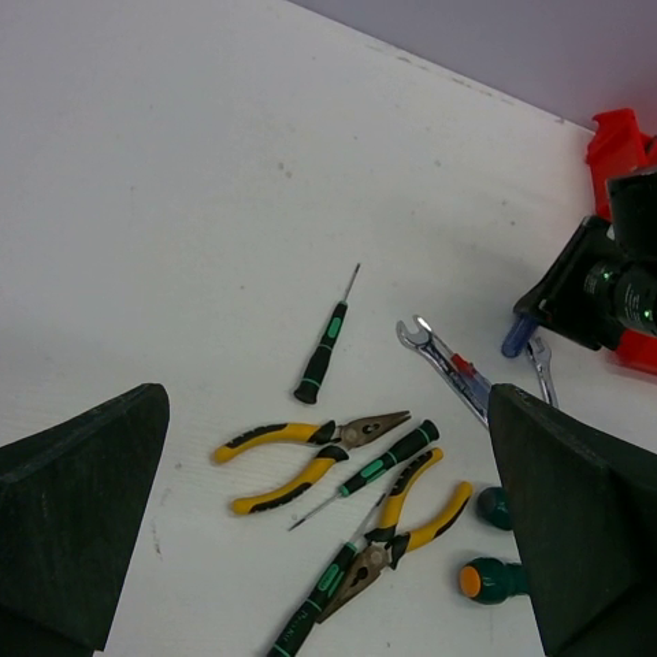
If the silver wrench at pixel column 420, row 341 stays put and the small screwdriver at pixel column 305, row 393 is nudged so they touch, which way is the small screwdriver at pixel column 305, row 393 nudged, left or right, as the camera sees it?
Right
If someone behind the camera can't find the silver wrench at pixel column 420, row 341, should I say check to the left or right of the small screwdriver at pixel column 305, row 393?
Right
